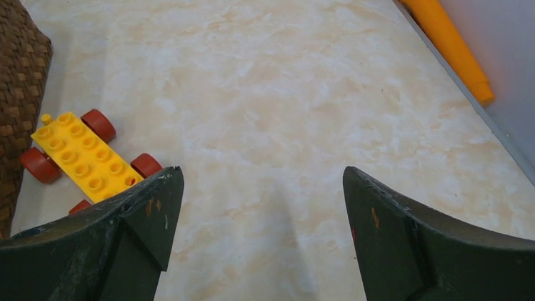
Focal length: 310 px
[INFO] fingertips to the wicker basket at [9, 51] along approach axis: 0.12 m
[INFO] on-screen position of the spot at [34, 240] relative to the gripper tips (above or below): below
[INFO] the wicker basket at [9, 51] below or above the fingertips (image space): above
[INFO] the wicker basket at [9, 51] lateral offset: 0.20 m to the left
